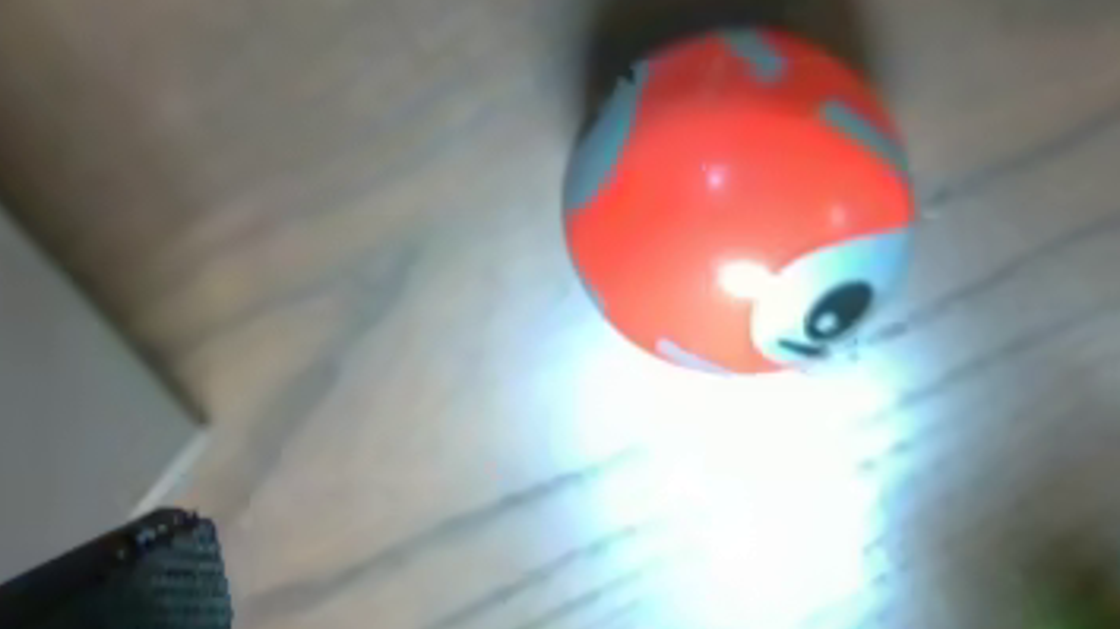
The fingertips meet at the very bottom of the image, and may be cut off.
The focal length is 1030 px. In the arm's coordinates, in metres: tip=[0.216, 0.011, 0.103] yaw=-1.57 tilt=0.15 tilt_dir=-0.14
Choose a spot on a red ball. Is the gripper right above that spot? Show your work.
Red ball: at (738, 194)
Going straight down, the gripper lands at: (688, 327)
Error right in the image ≈ 0.008 m
Error up in the image ≈ 0.022 m
Image right, in the arm's axes = (cos(yaw), sin(yaw)) = (cos(-1.57), sin(-1.57)) = (0.001, -1.000)
Image up, in the arm's axes = (-sin(yaw), cos(yaw)) = (1.000, 0.001)
Move = error right * image right + error up * image up = 0.008 * (0.001, -1.000) + 0.022 * (1.000, 0.001) = (0.022, -0.008) m
Goal = tip + move = (0.216, 0.011) + (0.022, -0.008) = (0.238, 0.003) m
Length of the move = sqrt(0.022^2 + (-0.008)^2) = 0.023 m
Lined up (within 0.02 m)? 0.023 >= 0.02, so no
